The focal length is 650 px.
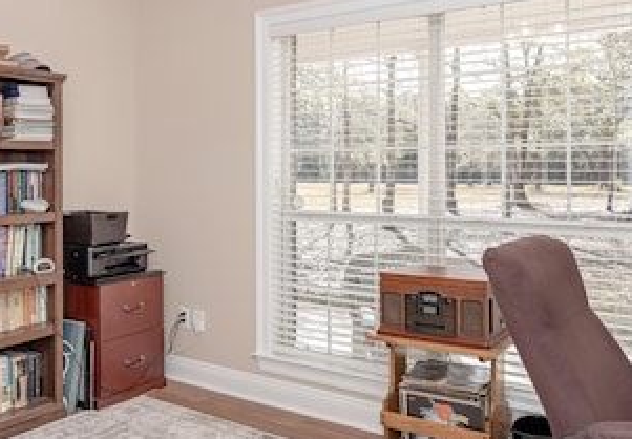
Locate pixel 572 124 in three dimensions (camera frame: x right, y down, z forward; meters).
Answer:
(1.11, -0.42, 2.86)

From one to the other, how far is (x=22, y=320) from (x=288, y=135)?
5.71 feet

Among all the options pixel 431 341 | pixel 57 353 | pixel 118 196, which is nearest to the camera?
pixel 431 341

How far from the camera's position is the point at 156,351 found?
3.97m

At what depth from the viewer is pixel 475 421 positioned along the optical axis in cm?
276

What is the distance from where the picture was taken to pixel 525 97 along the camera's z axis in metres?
2.96

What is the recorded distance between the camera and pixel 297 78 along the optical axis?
12.0ft

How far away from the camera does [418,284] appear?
112 inches

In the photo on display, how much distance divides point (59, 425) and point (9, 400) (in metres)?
0.29

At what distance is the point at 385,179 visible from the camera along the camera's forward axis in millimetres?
3382

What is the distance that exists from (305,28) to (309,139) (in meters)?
0.61

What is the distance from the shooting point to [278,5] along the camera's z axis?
142 inches

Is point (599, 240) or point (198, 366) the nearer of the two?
point (599, 240)

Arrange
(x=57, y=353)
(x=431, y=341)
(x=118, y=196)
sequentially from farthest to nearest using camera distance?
(x=118, y=196)
(x=57, y=353)
(x=431, y=341)

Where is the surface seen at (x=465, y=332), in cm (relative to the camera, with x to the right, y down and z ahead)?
(61, 46, 275)

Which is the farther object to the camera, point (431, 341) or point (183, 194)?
point (183, 194)

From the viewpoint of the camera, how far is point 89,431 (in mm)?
3313

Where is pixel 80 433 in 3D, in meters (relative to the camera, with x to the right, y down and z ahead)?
(-1.18, 1.06, 3.29)

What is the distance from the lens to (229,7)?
3792 millimetres

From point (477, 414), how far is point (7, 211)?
2480mm

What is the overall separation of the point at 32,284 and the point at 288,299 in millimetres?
1374

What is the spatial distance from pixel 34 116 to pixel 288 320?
1764 mm
